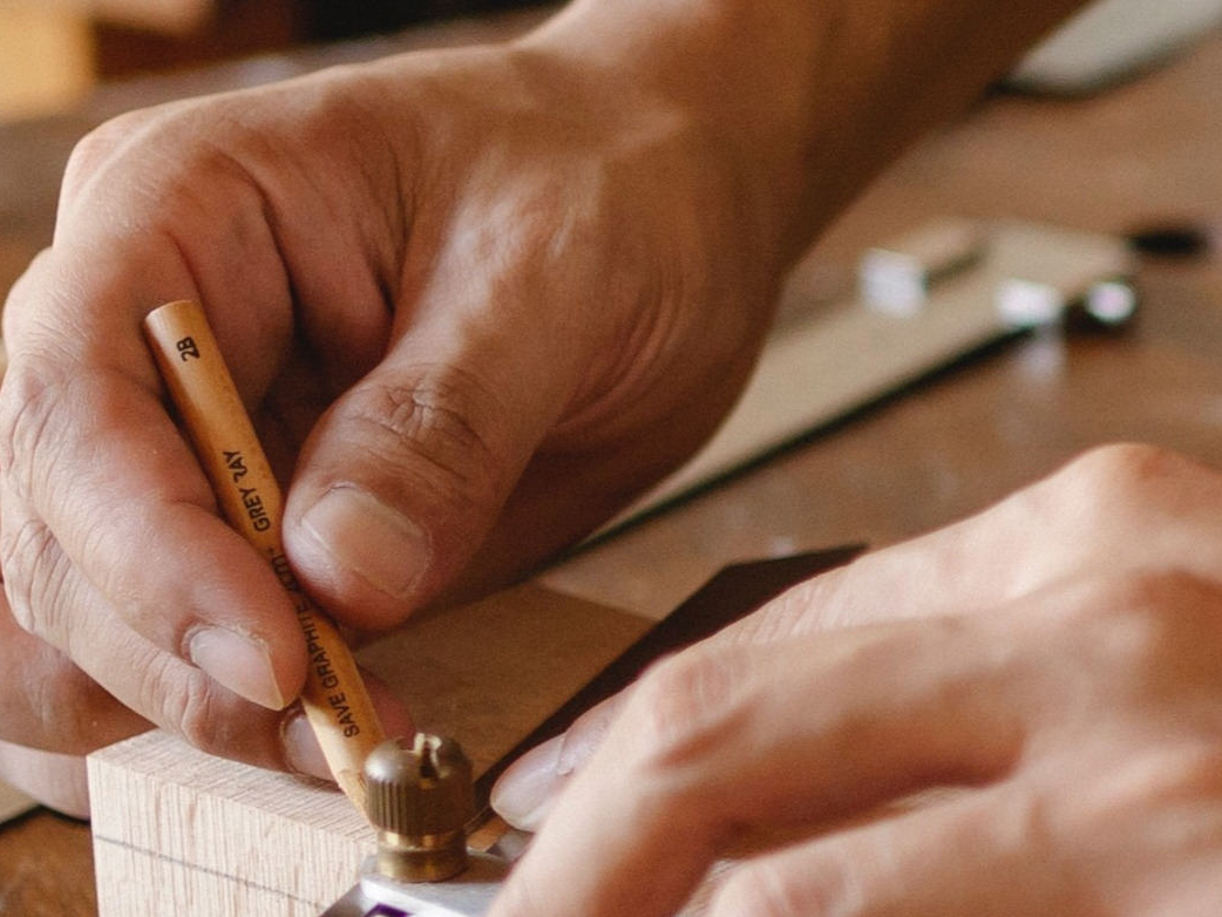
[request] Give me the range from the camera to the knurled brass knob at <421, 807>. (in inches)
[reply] It's about 12.9 inches away.
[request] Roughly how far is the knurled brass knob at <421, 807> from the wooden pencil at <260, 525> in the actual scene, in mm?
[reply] Just about 53 millimetres.
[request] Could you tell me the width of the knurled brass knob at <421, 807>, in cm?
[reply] Just about 1.2 centimetres.
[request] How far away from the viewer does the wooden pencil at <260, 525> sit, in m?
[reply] About 0.363 metres.
